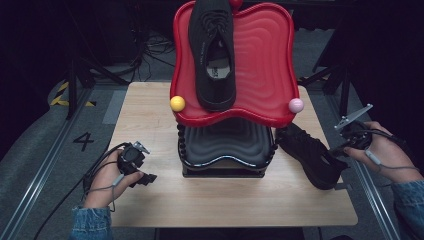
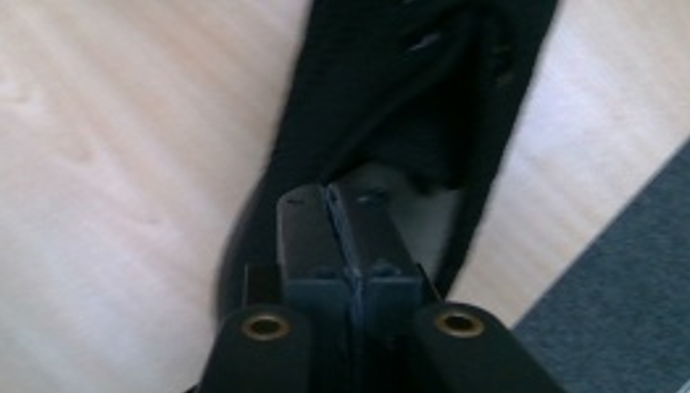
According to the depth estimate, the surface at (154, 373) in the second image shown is 23 cm from the camera.
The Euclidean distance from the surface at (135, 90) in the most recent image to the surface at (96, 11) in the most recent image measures 4 cm.
